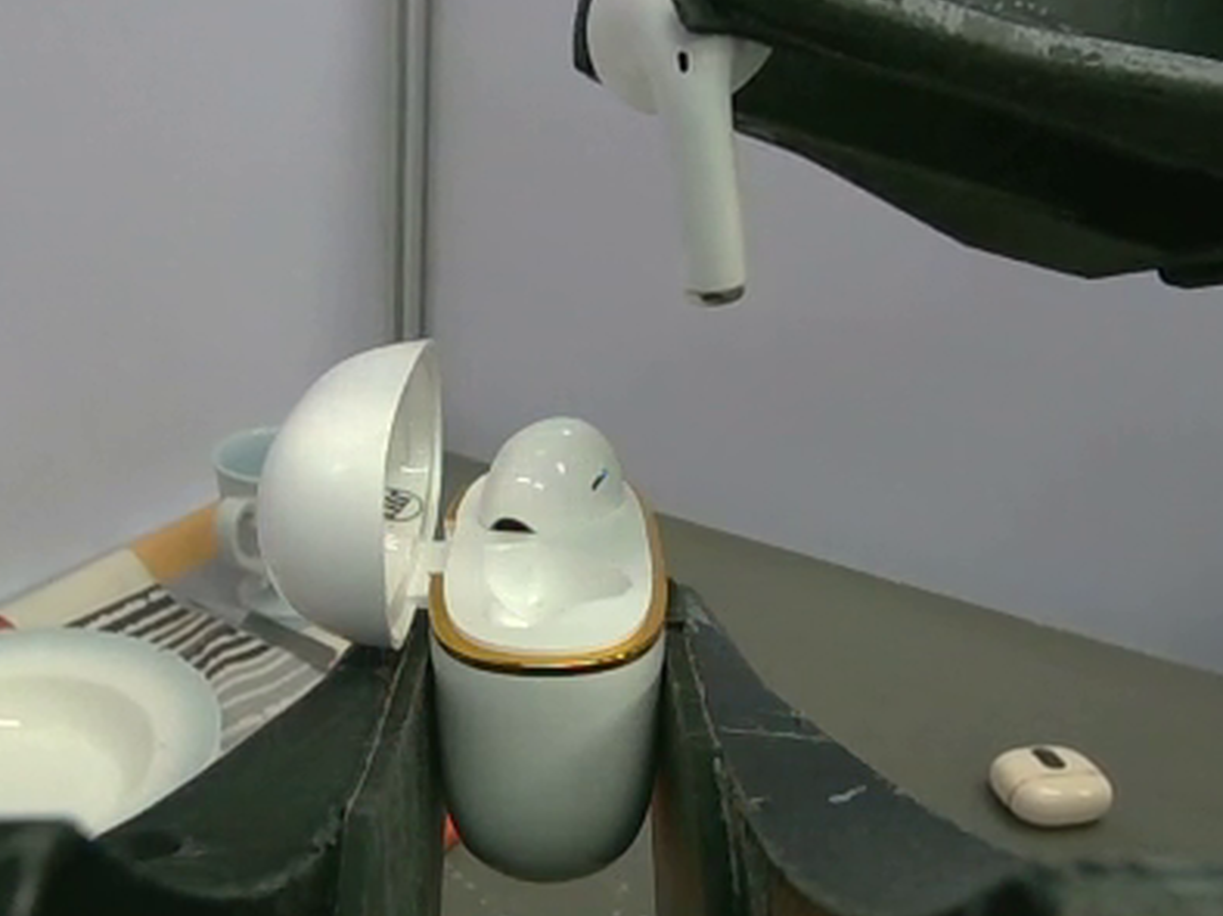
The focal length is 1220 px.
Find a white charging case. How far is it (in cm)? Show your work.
Pixel: (550, 613)
Opposite edges: (336, 370), (647, 797)
Apparent size = sqrt((647 - 336)^2 + (797 - 370)^2) = 528 px
Physical size: about 4.9 cm
Distance from the camera = focal length * physical size / apparent size = 1220 * 4.9 / 528 = 11.3 cm
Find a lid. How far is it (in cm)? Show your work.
Pixel: (352, 476)
Opposite edges: (349, 358), (349, 638)
Apparent size = 638 - 358 = 280 px
Physical size: about 2.6 cm
Distance from the camera = focal length * physical size / apparent size = 1220 * 2.6 / 280 = 11.3 cm
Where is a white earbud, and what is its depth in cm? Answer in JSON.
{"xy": [675, 72], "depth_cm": 9.7}
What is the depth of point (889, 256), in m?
0.826
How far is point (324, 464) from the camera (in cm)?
10.4
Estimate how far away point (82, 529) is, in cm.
80.8
